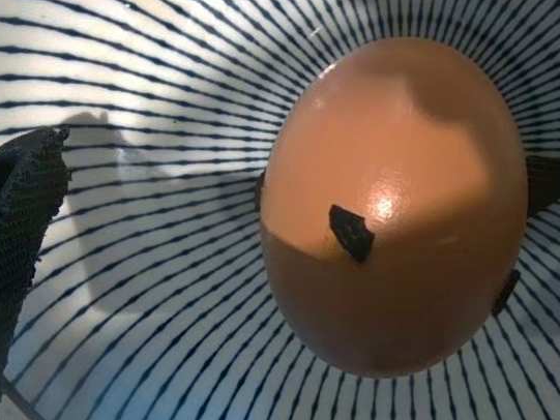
| the egg_width | 4.1 centimeters. |
| the egg distance from lens | 9.4 centimeters. |
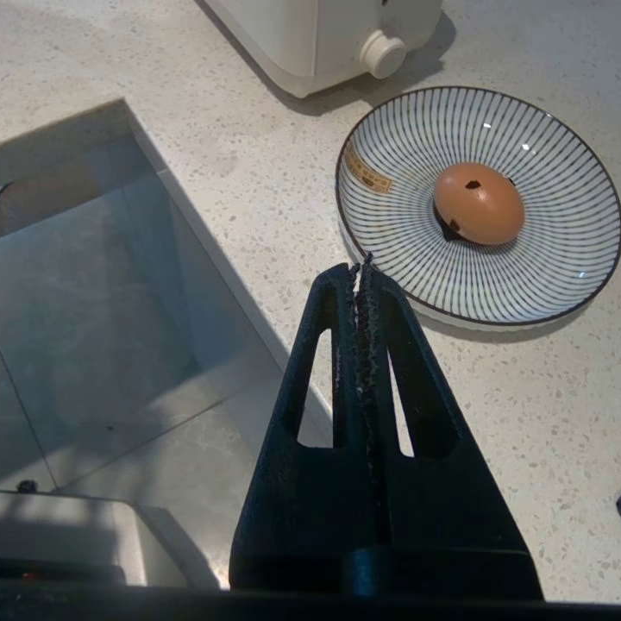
| the white two-slot toaster distance from lens | 34.3 centimeters. |
